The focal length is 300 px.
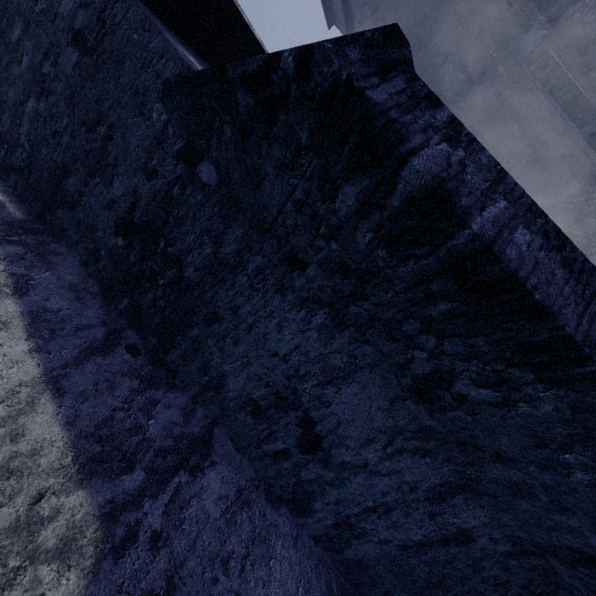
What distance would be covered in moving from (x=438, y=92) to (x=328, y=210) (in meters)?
15.8

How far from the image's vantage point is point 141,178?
9.61ft

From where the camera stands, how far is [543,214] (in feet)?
5.64

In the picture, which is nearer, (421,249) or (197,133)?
(421,249)

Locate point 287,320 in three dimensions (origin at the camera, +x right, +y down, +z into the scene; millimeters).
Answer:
(-102, 218, 2842)

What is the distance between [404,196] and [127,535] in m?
3.01

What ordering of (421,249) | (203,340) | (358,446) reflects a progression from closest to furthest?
(421,249)
(358,446)
(203,340)

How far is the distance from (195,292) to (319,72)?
88.1 inches

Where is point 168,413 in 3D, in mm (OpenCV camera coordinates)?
(-1338, 1184, 3068)

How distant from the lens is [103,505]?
2.22 m

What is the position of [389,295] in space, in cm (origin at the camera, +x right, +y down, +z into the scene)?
(65, -2, 211)

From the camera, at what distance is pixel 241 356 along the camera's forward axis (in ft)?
10.1

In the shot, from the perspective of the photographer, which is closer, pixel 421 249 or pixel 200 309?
pixel 421 249

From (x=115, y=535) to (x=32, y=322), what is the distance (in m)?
1.90

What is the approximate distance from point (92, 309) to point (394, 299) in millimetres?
3078

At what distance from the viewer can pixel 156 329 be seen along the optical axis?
3320mm

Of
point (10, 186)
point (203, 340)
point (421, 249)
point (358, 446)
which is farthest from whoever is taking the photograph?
point (10, 186)

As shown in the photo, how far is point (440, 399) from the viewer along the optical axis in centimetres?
234

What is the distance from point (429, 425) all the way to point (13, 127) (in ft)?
17.1

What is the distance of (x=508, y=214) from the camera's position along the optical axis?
1599 mm

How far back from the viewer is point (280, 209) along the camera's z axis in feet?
7.68

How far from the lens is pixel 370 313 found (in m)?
2.36
